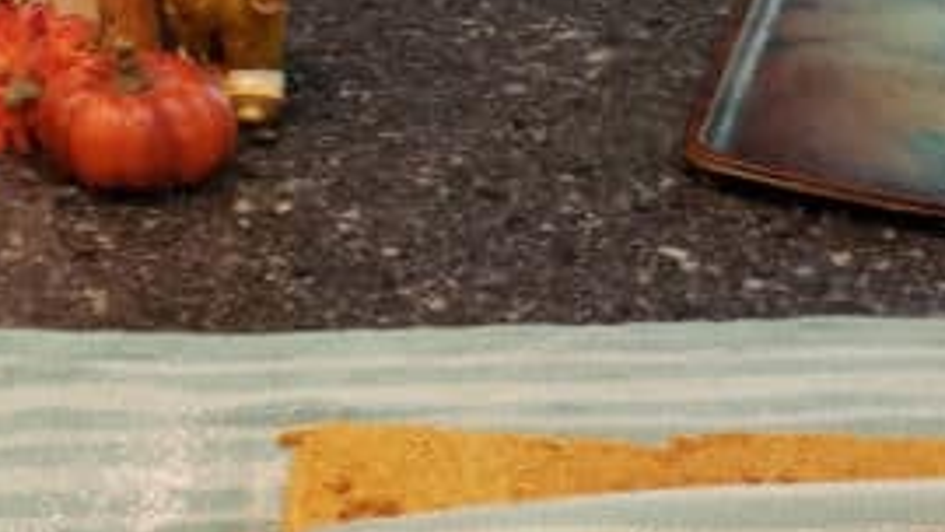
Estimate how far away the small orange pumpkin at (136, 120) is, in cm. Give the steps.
Edge pixels: (34, 120), (239, 120)
Actual span ≈ 11.9 cm
Apparent span = 239 - 34 = 205 px
Focal length ≈ 1600 px
Depth = focal length * actual span / apparent span = 1600 * 11.9 / 205 = 92.9 cm
